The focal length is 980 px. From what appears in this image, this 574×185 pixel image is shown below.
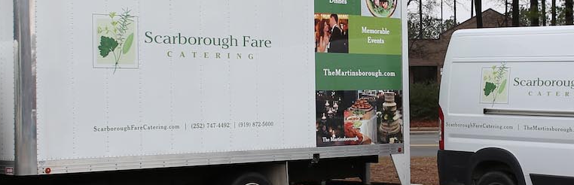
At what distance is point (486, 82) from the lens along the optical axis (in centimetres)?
1093

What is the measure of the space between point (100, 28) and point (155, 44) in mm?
580

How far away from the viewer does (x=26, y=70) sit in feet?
28.2

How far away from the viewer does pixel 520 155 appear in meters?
10.6

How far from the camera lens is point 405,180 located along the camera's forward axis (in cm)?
1155

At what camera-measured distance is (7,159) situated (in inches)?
345

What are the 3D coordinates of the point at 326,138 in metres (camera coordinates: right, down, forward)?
(0.44, 0.51, 10.84)

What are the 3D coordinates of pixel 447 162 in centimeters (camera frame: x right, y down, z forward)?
(187, 81, 1137)

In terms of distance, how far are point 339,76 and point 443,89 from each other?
1365mm

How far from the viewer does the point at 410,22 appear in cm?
4949

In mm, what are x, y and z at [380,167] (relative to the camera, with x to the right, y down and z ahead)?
(1567, 1259, 16455)

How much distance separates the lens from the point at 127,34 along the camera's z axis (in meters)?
9.24

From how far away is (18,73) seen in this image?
28.3 feet

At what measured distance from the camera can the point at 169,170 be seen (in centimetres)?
1009

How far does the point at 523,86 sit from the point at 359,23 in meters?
1.99

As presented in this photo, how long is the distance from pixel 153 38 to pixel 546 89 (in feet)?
13.7

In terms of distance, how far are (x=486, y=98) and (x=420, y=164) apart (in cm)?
633

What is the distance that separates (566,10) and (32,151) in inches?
1121
